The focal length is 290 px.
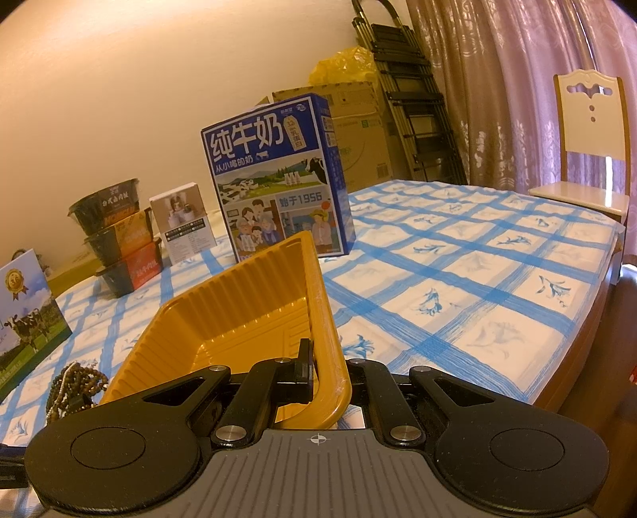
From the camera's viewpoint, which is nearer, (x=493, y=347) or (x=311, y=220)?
(x=493, y=347)

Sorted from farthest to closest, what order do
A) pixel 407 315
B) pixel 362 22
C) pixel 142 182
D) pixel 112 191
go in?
1. pixel 362 22
2. pixel 142 182
3. pixel 112 191
4. pixel 407 315

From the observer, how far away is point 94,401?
0.271 metres

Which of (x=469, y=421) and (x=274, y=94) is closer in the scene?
(x=469, y=421)

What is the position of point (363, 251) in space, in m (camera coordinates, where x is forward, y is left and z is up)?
(0.511, -0.078, 0.042)

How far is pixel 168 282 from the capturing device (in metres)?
0.596

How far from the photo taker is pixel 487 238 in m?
0.447

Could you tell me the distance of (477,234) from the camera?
47.2cm

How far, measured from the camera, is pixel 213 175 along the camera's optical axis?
0.513 meters

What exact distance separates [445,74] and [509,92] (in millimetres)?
491

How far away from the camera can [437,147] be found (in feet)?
5.297

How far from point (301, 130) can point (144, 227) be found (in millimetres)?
481

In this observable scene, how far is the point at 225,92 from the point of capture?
1159 millimetres

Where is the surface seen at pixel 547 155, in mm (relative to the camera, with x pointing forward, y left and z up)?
(1081, -1158, 607)

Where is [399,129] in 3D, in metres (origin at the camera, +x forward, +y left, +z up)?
(1.426, -0.436, 0.782)

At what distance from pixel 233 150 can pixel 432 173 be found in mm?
1461

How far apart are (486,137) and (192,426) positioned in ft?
6.165

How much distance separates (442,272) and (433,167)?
1.481 meters

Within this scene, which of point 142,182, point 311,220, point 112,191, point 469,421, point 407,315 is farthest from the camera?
point 142,182

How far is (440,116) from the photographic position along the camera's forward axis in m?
1.554

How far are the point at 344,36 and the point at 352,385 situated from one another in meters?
1.875

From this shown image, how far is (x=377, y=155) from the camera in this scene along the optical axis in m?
1.018

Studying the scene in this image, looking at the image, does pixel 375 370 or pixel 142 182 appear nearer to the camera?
pixel 375 370
